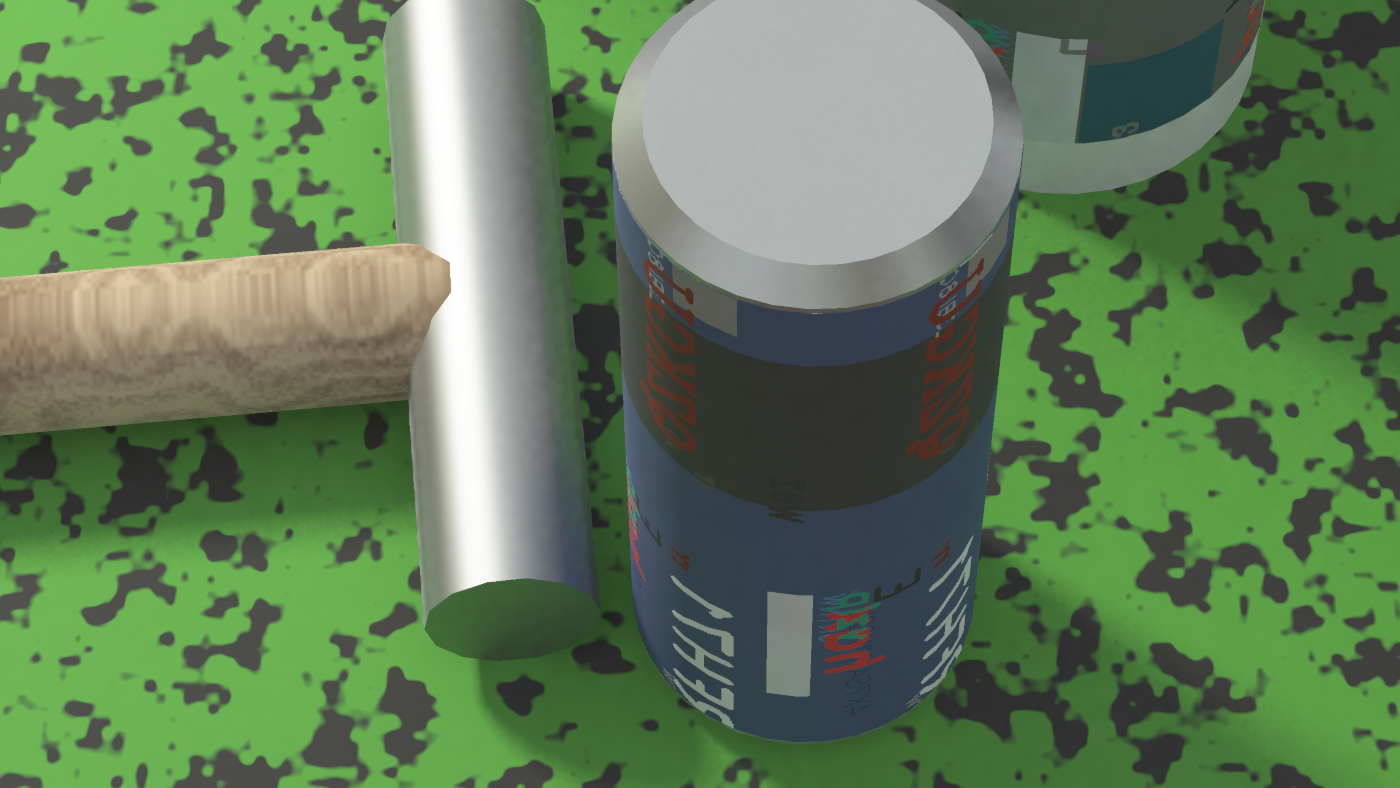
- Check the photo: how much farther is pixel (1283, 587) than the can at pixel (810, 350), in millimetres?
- 118 millimeters
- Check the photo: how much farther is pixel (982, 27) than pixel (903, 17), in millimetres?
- 112 millimeters
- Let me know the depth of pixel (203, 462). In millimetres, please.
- 650 millimeters
